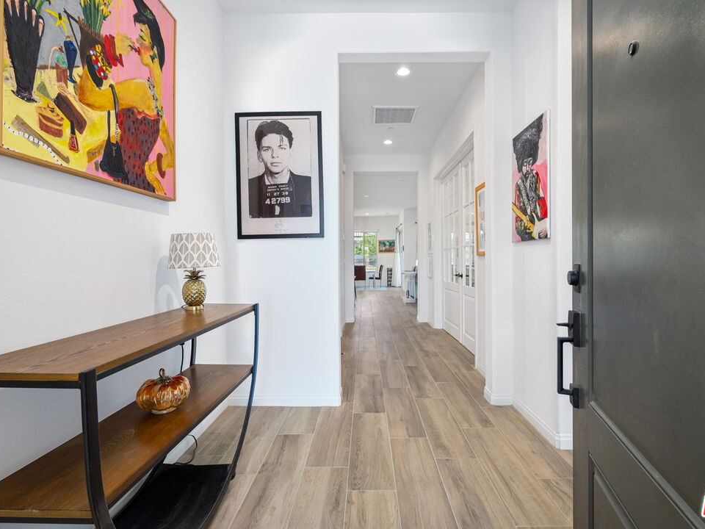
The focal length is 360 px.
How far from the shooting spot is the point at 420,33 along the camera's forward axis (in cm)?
265

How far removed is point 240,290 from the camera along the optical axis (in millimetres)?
2771

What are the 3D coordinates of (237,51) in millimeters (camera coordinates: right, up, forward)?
(-846, 1571, 2728)

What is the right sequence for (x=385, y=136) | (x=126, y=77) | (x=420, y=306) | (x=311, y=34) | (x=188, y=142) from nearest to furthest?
(x=126, y=77)
(x=188, y=142)
(x=311, y=34)
(x=385, y=136)
(x=420, y=306)

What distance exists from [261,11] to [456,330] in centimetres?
403

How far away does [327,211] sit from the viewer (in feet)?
8.98

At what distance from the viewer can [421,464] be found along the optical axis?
1.93m

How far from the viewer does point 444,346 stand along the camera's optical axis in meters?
4.51

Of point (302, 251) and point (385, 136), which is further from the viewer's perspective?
point (385, 136)

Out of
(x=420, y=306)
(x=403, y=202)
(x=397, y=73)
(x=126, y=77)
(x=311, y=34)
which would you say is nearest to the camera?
(x=126, y=77)

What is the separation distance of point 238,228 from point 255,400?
4.24 feet

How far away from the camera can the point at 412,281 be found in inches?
370

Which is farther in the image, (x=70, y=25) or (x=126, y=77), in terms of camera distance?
(x=126, y=77)

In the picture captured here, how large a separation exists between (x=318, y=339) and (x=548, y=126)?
6.76 feet

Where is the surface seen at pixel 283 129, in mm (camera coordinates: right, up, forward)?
(-507, 992, 2706)

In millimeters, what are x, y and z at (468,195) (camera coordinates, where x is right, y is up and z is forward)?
(1393, 832, 4327)

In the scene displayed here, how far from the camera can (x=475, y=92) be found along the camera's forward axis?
3.37 meters

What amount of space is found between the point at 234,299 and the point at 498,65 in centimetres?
262

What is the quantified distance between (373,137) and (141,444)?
4.92m

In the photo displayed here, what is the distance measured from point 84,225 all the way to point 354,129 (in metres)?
4.14

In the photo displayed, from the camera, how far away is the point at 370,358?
4015 mm

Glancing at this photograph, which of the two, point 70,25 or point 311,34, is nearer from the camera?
point 70,25

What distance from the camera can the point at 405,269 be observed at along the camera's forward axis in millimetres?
11128
